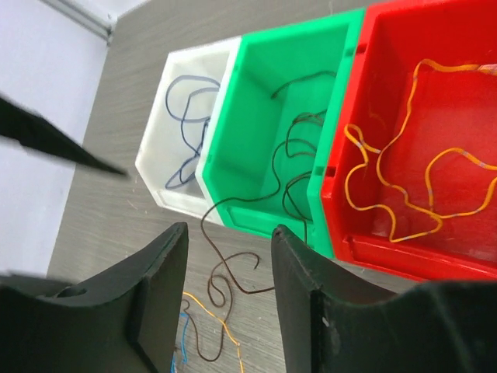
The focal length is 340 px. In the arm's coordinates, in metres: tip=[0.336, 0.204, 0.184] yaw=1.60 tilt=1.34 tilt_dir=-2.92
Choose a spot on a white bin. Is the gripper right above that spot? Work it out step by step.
White bin: pixel (205, 61)
Spot straight below the gripper: (365, 274)
Offset right in the picture: about -0.110 m
Offset up in the picture: about 0.230 m
Picture right, in the arm's axes = (cos(yaw), sin(yaw)) = (cos(1.60), sin(1.60)) = (-0.029, 1.000)
Picture up, in the arm's axes = (-sin(yaw), cos(yaw)) = (-1.000, -0.029)
Move = offset right * picture right + offset up * picture up = -0.110 * (-0.029, 1.000) + 0.230 * (-1.000, -0.029) = (-0.227, -0.117) m
New position = tip + move = (0.336, 0.204) + (-0.227, -0.117) = (0.109, 0.087) m
Length of the move = sqrt((-0.227)^2 + (-0.117)^2) = 0.255 m
Lined up (within 0.02 m)? 0.255 >= 0.02, so no
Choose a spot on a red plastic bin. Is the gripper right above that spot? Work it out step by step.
Red plastic bin: pixel (477, 114)
Spot straight below the gripper: (365, 274)
Offset right in the picture: about 0.100 m
Offset up in the picture: about 0.102 m
Picture right, in the arm's axes = (cos(yaw), sin(yaw)) = (cos(1.60), sin(1.60)) = (-0.029, 1.000)
Picture up, in the arm's axes = (-sin(yaw), cos(yaw)) = (-1.000, -0.029)
Move = offset right * picture right + offset up * picture up = 0.100 * (-0.029, 1.000) + 0.102 * (-1.000, -0.029) = (-0.105, 0.097) m
New position = tip + move = (0.336, 0.204) + (-0.105, 0.097) = (0.231, 0.301) m
Length of the move = sqrt((-0.105)^2 + 0.097^2) = 0.143 m
Lined up (within 0.02 m)? 0.143 >= 0.02, so no
